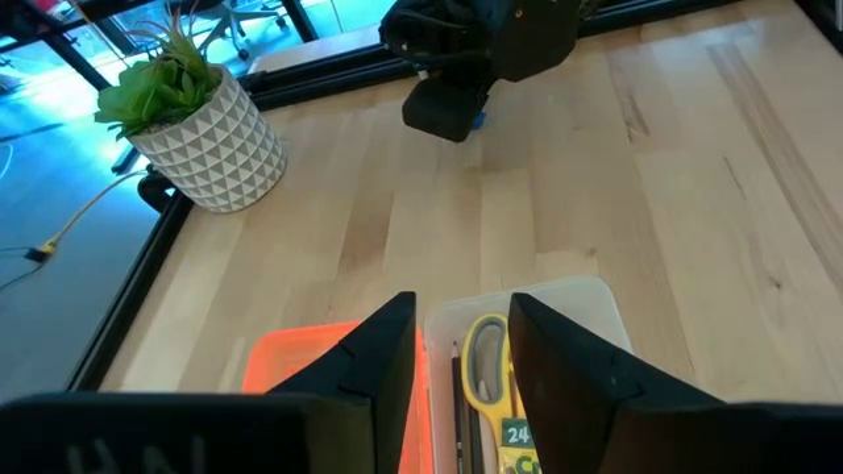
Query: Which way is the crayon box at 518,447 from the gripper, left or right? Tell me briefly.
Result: Right!
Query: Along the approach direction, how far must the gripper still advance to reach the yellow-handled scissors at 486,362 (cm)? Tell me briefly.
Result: Around 16.3 cm forward.
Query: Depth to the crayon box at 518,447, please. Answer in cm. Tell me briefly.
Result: The camera is 23.9 cm from the crayon box at 518,447.
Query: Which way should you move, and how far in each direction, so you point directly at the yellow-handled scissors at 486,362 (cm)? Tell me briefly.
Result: Slide 3.4 cm right and 13.2 cm down.
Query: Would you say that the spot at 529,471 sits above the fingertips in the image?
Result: No.
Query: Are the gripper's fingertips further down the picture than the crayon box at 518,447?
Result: No.
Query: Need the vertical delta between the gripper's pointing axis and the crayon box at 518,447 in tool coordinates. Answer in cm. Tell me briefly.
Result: You need 13.6 cm down.
